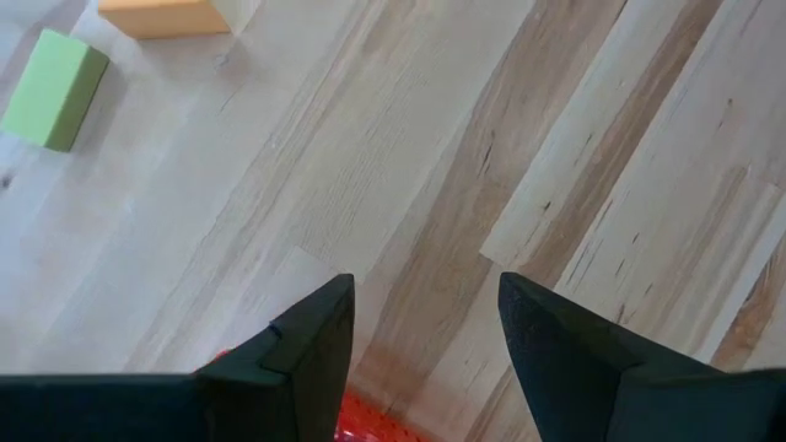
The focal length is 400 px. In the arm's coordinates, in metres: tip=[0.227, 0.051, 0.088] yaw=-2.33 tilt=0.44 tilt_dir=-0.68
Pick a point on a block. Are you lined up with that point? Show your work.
Block: pixel (66, 65)
Going straight down, the gripper lands at: (423, 277)
Error right in the picture ≈ -0.195 m
Error up in the picture ≈ 0.117 m
Picture right, in the arm's axes = (cos(yaw), sin(yaw)) = (cos(-2.33), sin(-2.33)) = (-0.688, -0.725)
Picture up, in the arm's axes = (-sin(yaw), cos(yaw)) = (0.725, -0.688)
Move = error right × picture right + error up × picture up = -0.195 × (-0.688, -0.725) + 0.117 × (0.725, -0.688) = (0.219, 0.061) m
Goal = tip + move = (0.227, 0.051) + (0.219, 0.061) = (0.446, 0.112) m
Distance to move = √(0.219² + 0.061²) = 0.227 m
Lined up (within 0.02 m)? 0.227 ≥ 0.02, so no
